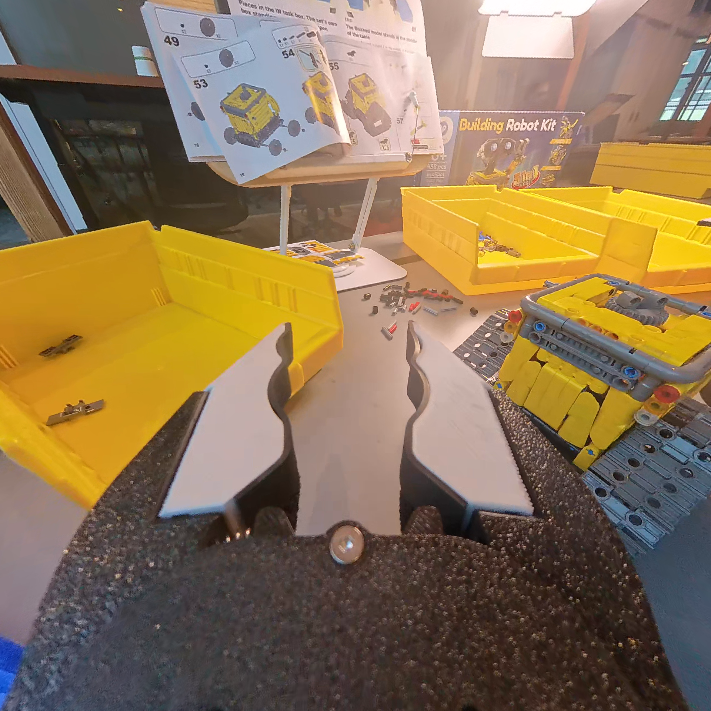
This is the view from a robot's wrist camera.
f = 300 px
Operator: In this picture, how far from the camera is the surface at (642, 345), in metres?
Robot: 0.148m
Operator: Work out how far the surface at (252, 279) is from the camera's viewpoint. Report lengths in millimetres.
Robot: 310mm
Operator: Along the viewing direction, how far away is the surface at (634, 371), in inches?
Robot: 5.8in
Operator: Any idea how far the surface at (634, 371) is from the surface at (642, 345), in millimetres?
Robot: 14mm
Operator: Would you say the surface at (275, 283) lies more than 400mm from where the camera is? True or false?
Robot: false
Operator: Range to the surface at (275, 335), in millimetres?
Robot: 120mm
